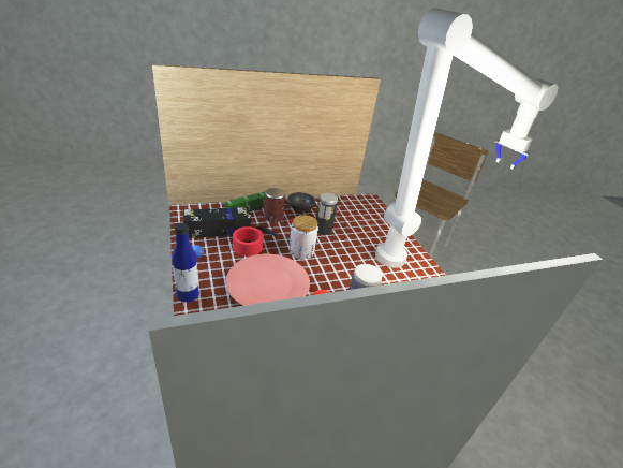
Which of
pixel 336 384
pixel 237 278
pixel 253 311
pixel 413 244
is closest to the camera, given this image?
pixel 253 311

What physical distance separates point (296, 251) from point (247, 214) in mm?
224

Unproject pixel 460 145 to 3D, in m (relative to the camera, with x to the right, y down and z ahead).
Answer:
(1.086, -0.643, 2.690)

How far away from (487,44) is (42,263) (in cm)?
266.7

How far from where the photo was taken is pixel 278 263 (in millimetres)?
1177

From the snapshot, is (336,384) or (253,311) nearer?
(253,311)

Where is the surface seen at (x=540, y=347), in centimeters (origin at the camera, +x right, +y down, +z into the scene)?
(143.5, 70.7, 229.8)

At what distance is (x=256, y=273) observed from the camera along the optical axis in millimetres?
1138

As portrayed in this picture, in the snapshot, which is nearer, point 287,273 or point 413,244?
point 287,273

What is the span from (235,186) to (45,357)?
4.250 feet

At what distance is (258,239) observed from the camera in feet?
3.943

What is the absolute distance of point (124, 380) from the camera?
1810 mm

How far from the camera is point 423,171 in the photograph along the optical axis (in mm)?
1056

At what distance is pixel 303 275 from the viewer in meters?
1.139

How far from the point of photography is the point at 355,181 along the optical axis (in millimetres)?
1834

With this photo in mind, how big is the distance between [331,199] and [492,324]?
66.2 cm

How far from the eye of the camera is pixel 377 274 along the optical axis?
1.037 metres

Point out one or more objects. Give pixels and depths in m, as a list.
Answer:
- box (216, 221): 1.230 m
- bottle (184, 265): 0.942 m
- jar (302, 236): 1.165 m
